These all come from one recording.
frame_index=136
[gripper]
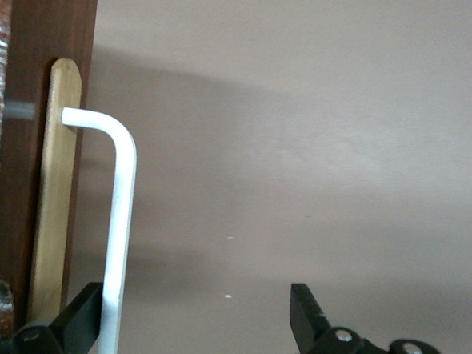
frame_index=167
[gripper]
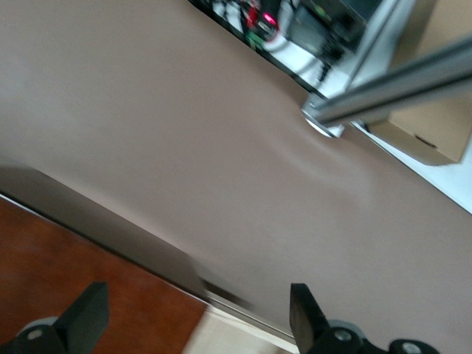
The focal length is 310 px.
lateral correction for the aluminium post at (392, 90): right by 0.187 meters
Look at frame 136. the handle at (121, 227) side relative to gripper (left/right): left
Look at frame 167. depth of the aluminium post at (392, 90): 0.313 meters
